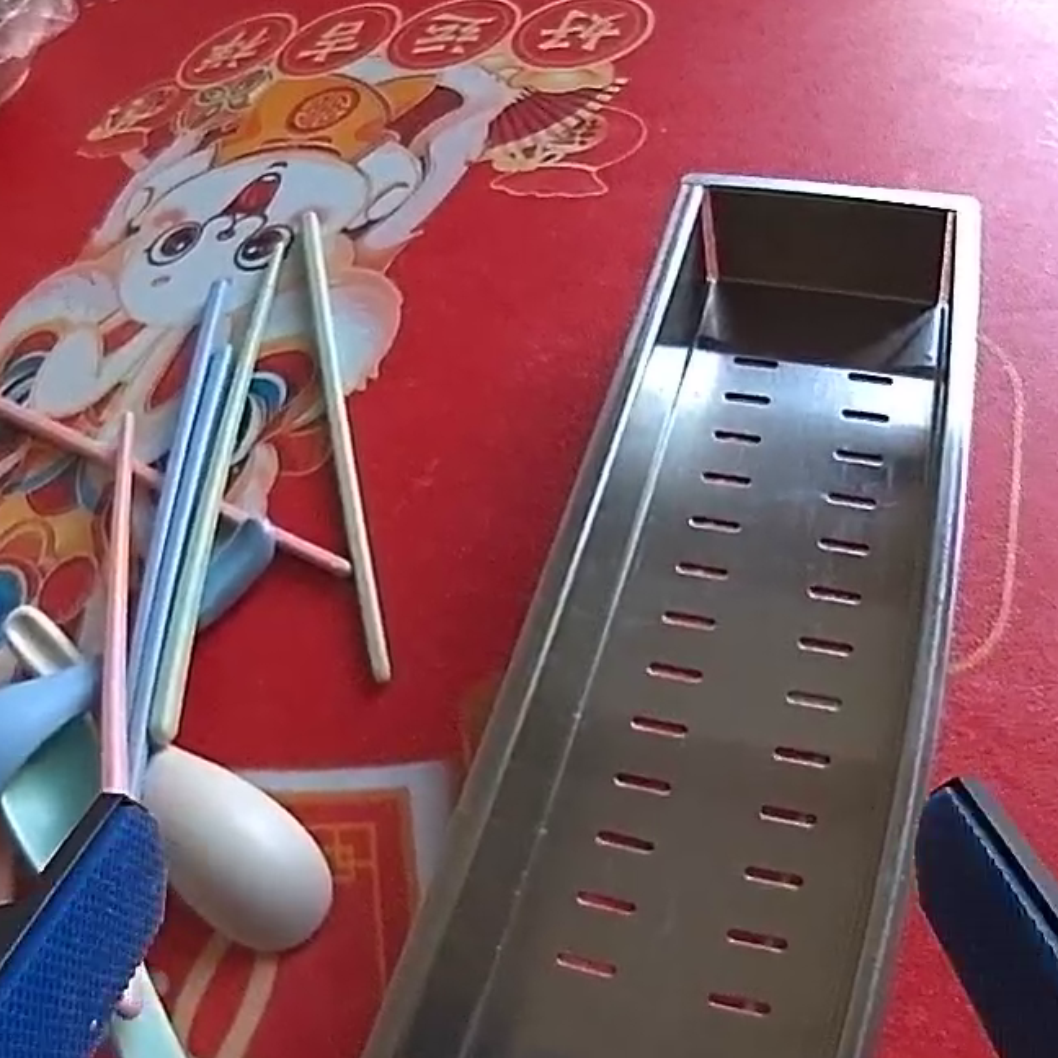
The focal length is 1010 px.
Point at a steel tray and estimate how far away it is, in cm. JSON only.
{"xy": [949, 469], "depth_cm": 23.2}
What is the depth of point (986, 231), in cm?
33.0
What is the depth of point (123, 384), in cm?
37.5
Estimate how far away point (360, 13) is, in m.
0.524
